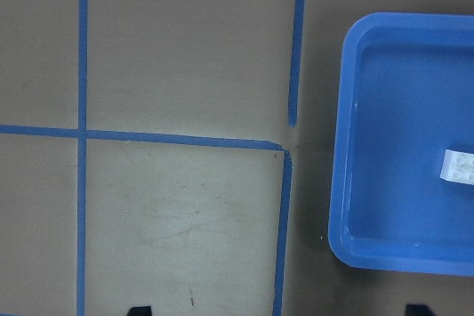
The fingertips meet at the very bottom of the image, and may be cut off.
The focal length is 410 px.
Q: Please say whether the blue tray at [433, 84] lies to the right of the robot's hand.
A: yes
Q: What is the remaining forward travel for the fingers to reach the blue tray at [433, 84], in centimetres?
A: 29.9
